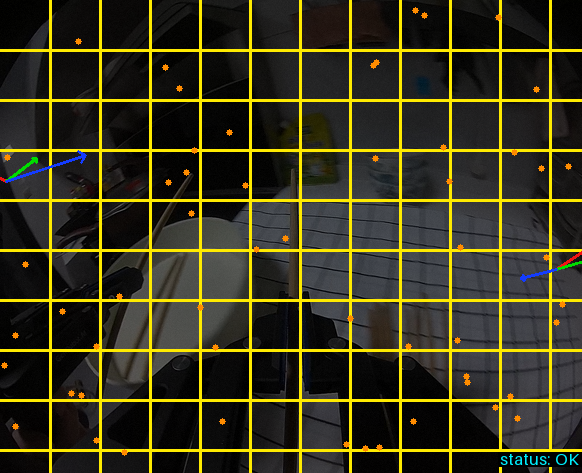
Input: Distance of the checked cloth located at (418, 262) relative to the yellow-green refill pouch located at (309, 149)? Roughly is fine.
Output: 36 cm.
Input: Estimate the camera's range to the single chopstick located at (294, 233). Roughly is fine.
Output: 16 cm.
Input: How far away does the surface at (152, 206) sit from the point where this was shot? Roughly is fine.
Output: 38 cm.
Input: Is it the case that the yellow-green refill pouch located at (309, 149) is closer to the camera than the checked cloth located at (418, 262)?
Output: No.
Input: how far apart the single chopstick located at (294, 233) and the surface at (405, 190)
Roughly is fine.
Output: 29 cm.
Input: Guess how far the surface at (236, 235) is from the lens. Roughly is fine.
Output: 29 cm.
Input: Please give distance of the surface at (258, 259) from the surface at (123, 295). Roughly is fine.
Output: 24 cm.
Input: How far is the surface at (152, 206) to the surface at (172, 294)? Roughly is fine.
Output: 20 cm.
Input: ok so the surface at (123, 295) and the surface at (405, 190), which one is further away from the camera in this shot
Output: The surface at (405, 190).
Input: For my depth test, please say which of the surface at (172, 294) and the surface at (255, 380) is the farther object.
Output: The surface at (172, 294).
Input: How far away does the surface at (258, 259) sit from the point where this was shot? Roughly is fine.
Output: 36 cm.
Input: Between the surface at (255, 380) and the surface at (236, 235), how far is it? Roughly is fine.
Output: 24 cm.
